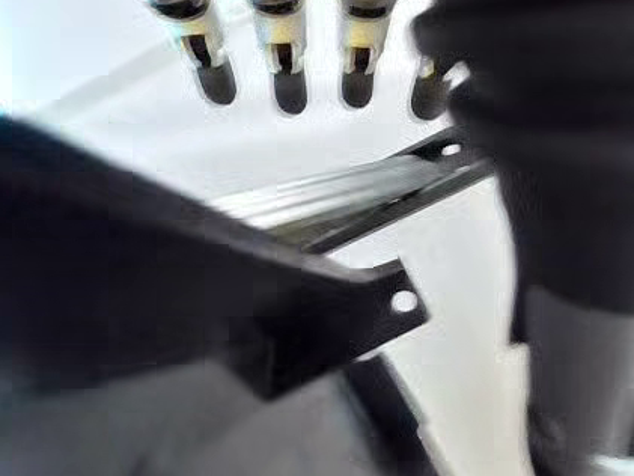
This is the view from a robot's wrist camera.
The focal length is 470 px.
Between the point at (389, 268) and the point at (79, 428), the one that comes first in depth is the point at (79, 428).
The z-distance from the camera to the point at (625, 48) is 4.8 centimetres.
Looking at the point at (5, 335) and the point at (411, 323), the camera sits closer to the point at (5, 335).
